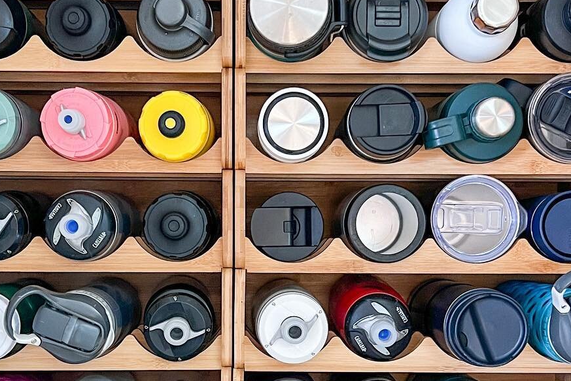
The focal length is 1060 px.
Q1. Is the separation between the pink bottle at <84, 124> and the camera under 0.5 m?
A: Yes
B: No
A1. B

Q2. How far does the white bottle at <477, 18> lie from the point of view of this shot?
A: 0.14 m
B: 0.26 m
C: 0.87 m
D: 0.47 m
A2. C

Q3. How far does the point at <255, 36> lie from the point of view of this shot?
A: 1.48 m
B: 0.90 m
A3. B

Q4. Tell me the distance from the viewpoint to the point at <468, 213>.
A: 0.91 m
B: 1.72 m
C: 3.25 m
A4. A

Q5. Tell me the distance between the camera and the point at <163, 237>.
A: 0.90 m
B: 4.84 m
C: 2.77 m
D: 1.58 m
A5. A

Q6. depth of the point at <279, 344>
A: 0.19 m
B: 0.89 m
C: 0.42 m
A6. B

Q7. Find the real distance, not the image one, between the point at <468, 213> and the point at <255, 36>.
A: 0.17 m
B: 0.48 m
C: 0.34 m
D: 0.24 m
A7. D

